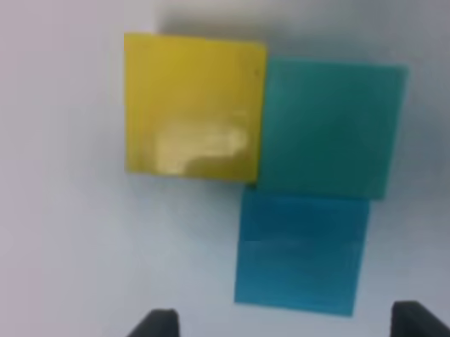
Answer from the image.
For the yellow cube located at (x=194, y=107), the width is 3.9 centimeters.
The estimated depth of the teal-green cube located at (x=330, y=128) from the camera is 14.8 centimeters.
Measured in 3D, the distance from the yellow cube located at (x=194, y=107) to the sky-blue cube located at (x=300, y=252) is 5.4 centimeters.
